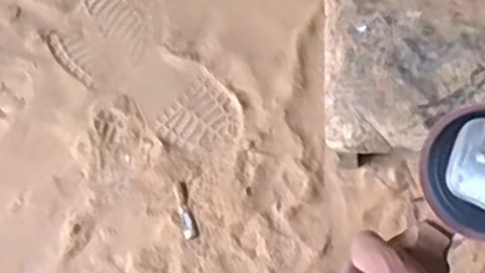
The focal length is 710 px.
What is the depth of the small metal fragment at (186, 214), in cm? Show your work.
Edges: (177, 181), (193, 239)
Actual size ≈ 6.0 cm
Size in pixels = sqrt((193 - 177)^2 + (239 - 181)^2) = 60 px
Distance = focal length * actual size / size in pixels = 710 * 6.0 / 60 = 71.0 cm
